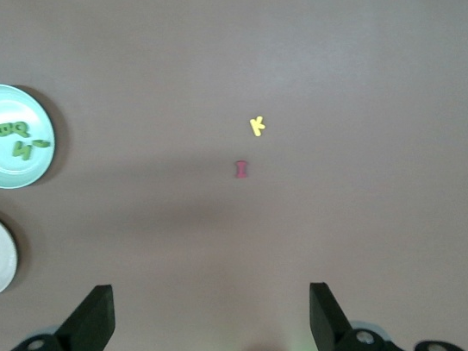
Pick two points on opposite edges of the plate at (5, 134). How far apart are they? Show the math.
Physical span ≈ 18.7 cm
Opposite edges: (5, 84), (5, 188)
Span in the image = 188 - 84 = 104 px
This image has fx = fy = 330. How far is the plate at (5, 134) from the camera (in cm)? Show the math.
Depth = focal length * physical span / span in the image = 330 * 18.7 / 104 = 59.3 cm
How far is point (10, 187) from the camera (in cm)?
61.0
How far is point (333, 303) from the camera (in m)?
0.127
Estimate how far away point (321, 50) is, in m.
0.567
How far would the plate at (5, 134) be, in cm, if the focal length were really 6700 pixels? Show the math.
Depth = focal length * physical span / span in the image = 6700 * 18.7 / 104 = 1204.7 cm
